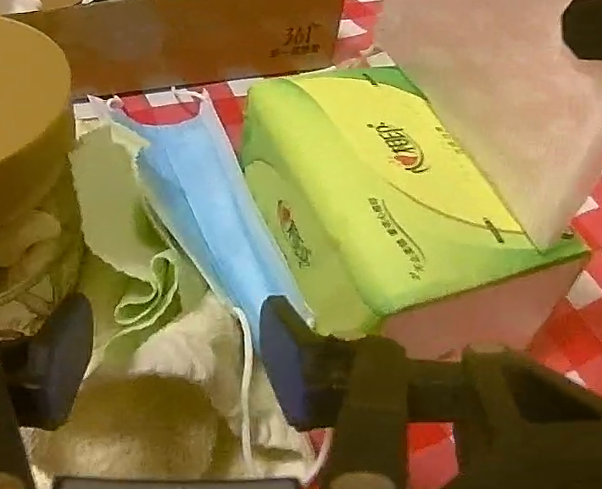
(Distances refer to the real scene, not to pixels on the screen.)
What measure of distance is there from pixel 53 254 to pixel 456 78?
0.160 m

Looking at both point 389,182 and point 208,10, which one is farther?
point 208,10

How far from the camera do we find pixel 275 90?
0.259m

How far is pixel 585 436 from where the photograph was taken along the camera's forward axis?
7.3cm

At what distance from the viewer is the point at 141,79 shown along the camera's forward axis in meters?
0.363

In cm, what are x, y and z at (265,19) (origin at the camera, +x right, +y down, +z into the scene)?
(-1.9, -13.8, 37.3)

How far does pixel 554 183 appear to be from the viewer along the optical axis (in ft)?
0.647

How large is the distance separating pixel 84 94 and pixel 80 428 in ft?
0.797

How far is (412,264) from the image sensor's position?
0.650 feet

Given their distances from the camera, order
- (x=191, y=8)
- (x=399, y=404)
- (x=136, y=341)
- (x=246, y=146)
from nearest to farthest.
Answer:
(x=399, y=404) → (x=136, y=341) → (x=246, y=146) → (x=191, y=8)

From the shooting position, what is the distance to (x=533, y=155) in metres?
0.204

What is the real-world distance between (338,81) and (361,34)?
22.7 centimetres

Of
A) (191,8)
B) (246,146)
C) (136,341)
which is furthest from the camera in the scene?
(191,8)

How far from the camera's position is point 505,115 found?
0.697ft

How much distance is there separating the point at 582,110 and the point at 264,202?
0.142 metres

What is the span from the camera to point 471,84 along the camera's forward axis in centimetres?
22.6

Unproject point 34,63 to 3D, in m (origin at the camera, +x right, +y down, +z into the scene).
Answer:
(-0.074, -0.050, 0.160)

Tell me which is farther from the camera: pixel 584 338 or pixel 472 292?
pixel 584 338

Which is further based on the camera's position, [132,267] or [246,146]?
[246,146]

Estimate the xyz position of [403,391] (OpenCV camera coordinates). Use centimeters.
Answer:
(1.5, 2.2, 9.0)

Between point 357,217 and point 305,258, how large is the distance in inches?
1.46

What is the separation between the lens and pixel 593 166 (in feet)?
0.604

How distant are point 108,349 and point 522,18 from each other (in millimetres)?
168
